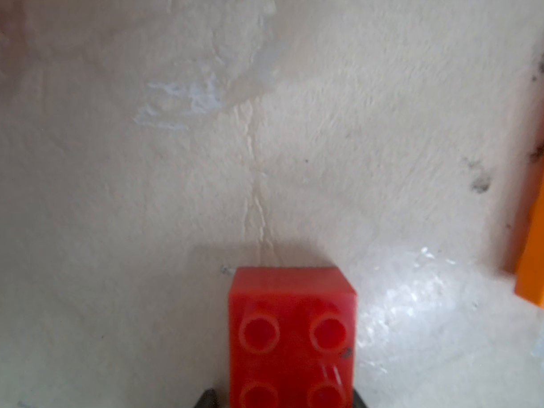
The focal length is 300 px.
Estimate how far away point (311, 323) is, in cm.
6.8
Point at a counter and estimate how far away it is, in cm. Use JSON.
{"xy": [53, 249], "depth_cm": 8.8}
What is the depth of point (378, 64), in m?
0.08
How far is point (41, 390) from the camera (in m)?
0.10
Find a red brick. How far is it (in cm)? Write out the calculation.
Position in the image: (290, 336)
Edge pixels: (229, 386), (352, 386)
Size in pixels = 352 − 229 = 123 px
Real size ≈ 2.9 cm
Distance = focal length × real size / size in pixels = 300 × 2.9 / 123 = 7.1 cm
